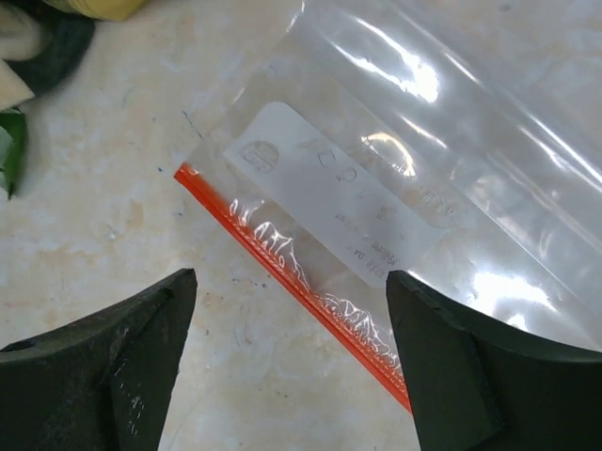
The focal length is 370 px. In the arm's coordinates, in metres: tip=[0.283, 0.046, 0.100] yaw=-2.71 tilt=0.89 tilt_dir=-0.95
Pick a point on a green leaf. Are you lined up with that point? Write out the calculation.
Green leaf: at (13, 126)
Where the gripper would land if lowered straight down: (325, 260)
Error right in the image ≈ -0.225 m
Error up in the image ≈ 0.094 m
Image right, in the arm's axes = (cos(yaw), sin(yaw)) = (cos(-2.71), sin(-2.71)) = (-0.908, -0.418)
Image up, in the arm's axes = (-sin(yaw), cos(yaw)) = (0.418, -0.908)
Move = error right × image right + error up × image up = -0.225 × (-0.908, -0.418) + 0.094 × (0.418, -0.908) = (0.244, 0.009) m
New position = tip + move = (0.283, 0.046) + (0.244, 0.009) = (0.527, 0.055) m
Distance to move = √(0.244² + 0.009²) = 0.244 m
Lined up (within 0.02 m)? 0.244 ≥ 0.02, so no
